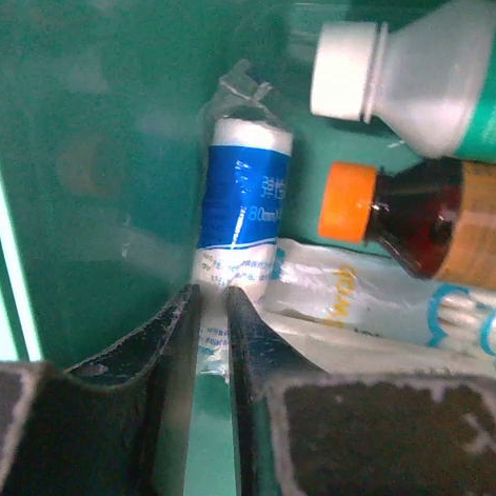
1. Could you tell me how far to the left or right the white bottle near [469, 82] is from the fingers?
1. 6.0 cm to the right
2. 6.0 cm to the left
1
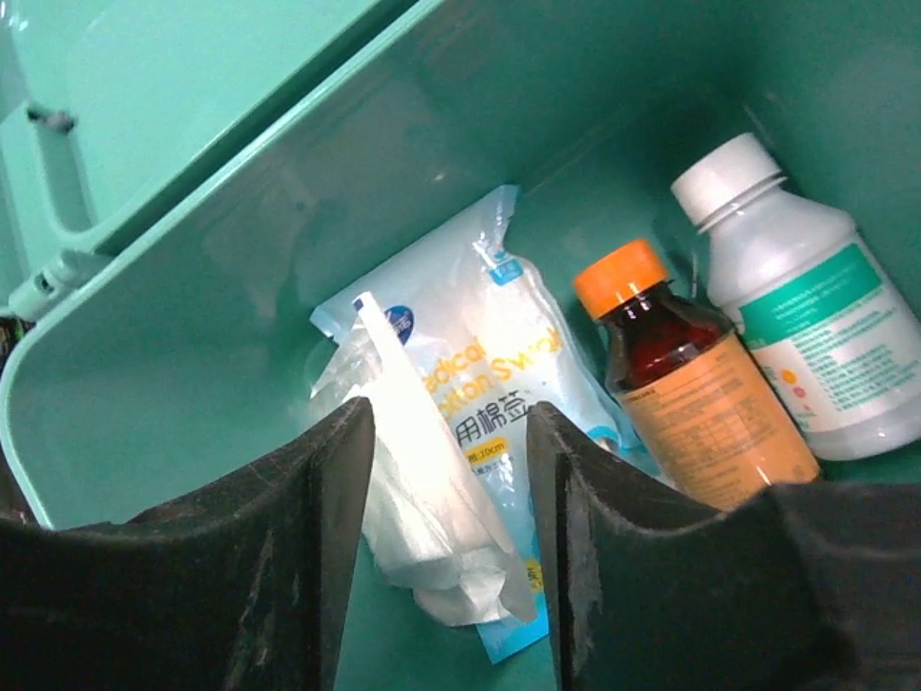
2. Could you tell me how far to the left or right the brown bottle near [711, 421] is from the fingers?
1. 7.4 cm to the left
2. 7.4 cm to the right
2
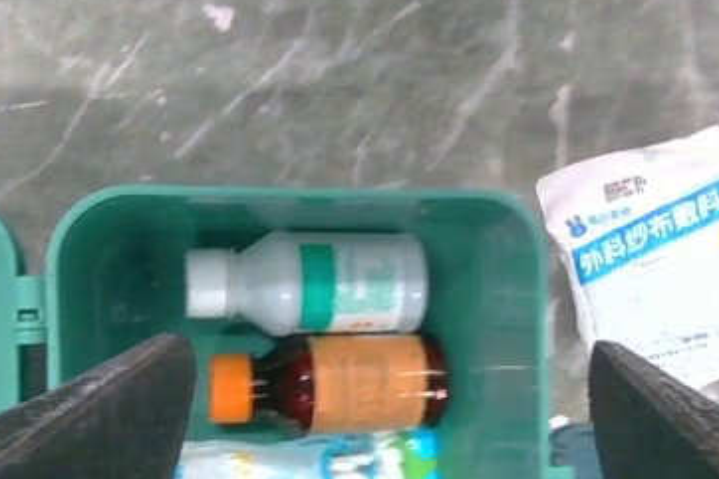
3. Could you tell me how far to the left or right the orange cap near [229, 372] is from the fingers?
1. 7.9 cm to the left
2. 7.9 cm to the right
1
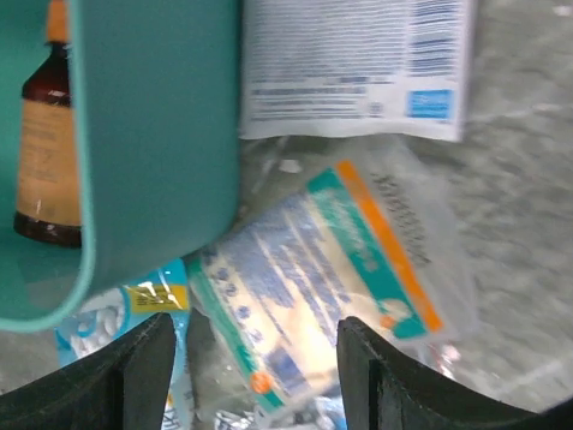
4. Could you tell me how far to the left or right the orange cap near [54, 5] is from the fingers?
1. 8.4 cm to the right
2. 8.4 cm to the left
2
